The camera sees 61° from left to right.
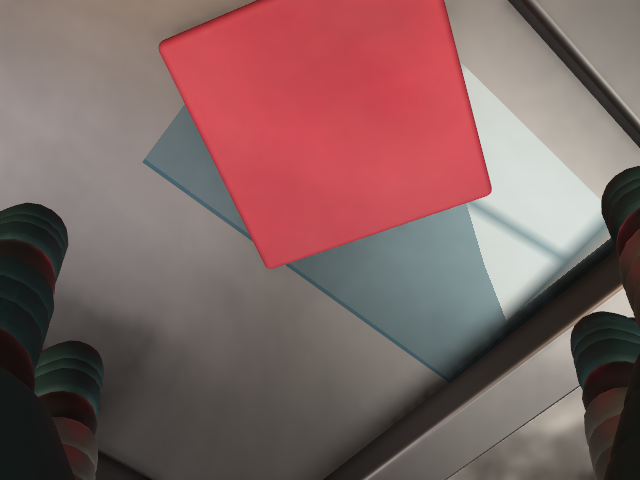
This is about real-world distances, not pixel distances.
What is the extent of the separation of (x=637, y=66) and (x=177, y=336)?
222mm

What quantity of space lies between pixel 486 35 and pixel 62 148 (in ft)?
0.563

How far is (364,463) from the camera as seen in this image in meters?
0.291

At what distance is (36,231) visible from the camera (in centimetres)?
10.7

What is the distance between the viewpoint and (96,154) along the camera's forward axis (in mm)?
222

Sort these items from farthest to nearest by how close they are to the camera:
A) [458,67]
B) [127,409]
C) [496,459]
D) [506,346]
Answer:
[496,459] → [127,409] → [506,346] → [458,67]

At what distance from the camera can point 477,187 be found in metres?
0.217

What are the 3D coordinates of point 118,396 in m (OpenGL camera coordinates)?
(-0.104, -0.081, -0.282)

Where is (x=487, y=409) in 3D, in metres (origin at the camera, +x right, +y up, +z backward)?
(0.081, -0.082, -0.262)

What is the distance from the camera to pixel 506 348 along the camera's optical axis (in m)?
0.260

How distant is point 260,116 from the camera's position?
20.3 centimetres

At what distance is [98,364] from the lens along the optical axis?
133mm

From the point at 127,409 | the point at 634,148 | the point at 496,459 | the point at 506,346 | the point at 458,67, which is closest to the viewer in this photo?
the point at 458,67

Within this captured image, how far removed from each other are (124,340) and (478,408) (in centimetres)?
17.4

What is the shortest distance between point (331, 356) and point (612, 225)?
0.598ft

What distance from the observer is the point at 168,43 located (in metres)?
0.192

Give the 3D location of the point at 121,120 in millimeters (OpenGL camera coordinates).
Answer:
(-79, 47, -216)

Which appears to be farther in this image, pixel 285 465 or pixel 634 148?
pixel 285 465

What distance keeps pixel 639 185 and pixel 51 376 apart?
0.428 feet

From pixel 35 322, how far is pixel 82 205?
159mm

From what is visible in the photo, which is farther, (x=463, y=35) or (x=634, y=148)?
(x=634, y=148)

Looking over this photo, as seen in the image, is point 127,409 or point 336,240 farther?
point 127,409

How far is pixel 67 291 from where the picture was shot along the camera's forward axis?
0.827 ft
